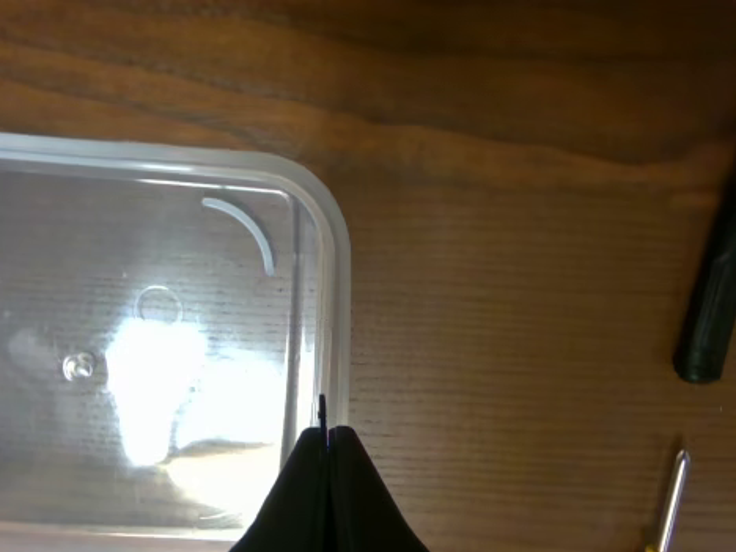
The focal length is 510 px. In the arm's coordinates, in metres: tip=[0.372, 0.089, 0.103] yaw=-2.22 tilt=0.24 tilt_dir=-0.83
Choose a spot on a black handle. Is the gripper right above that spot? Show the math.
Black handle: at (699, 360)
Going straight down, the gripper lands at: (315, 312)
Gap right in the image ≈ 0.158 m
Gap up in the image ≈ -0.019 m
Image right, in the arm's axes = (cos(yaw), sin(yaw)) = (cos(-2.22), sin(-2.22)) = (-0.605, -0.797)
Image up, in the arm's axes = (-sin(yaw), cos(yaw)) = (0.797, -0.605)
Move = gap right × image right + gap up × image up = 0.158 × (-0.605, -0.797) + (-0.019) × (0.797, -0.605) = (-0.111, -0.114) m
Target = tip + move = (0.372, 0.089) + (-0.111, -0.114) = (0.261, -0.025) m
Distance to move = √((-0.111)² + (-0.114)²) = 0.159 m
Lined up (within 0.02 m)? 0.159 ≥ 0.02, so no
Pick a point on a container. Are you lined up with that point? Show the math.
Container: at (90, 288)
Going straight down, the gripper lands at: (315, 312)
Gap right in the image ≈ -0.089 m
Gap up in the image ≈ 0.010 m
Image right, in the arm's axes = (cos(yaw), sin(yaw)) = (cos(-2.22), sin(-2.22)) = (-0.605, -0.797)
Image up, in the arm's axes = (-sin(yaw), cos(yaw)) = (0.797, -0.605)
Move = gap right × image right + gap up × image up = -0.089 × (-0.605, -0.797) + 0.010 × (0.797, -0.605) = (0.062, 0.065) m
Target = tip + move = (0.372, 0.089) + (0.062, 0.065) = (0.434, 0.154) m
Distance to move = √(0.062² + 0.065²) = 0.090 m
Lined up (within 0.02 m)? 0.090 ≥ 0.02, so no
